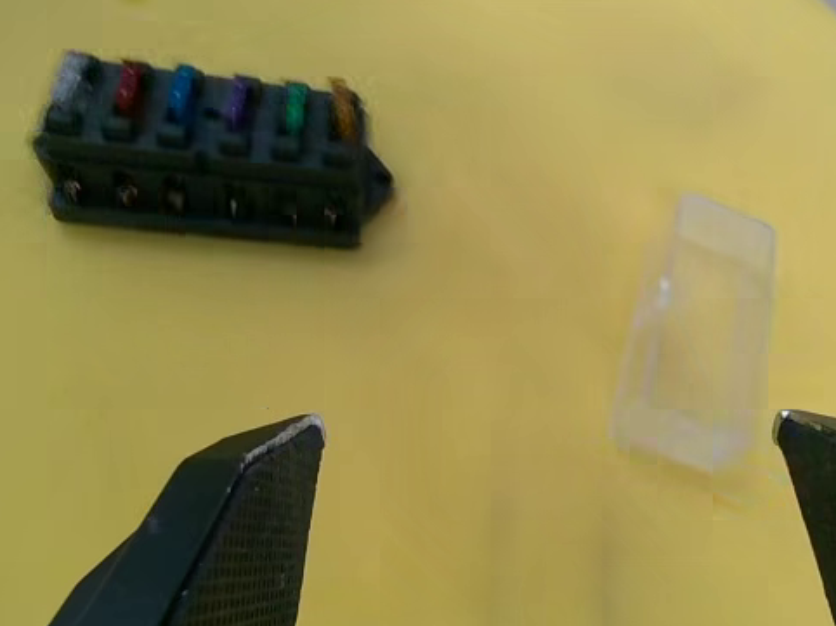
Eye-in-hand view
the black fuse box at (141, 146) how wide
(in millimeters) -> I'd estimate 46 mm.
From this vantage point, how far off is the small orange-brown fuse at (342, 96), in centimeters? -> It's about 20.3 cm away.
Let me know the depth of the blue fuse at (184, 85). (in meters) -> Maybe 0.196 m.
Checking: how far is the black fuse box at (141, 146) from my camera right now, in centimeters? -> Around 19.0 cm.
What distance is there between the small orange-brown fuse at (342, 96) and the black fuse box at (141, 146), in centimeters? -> My estimate is 5.9 cm.
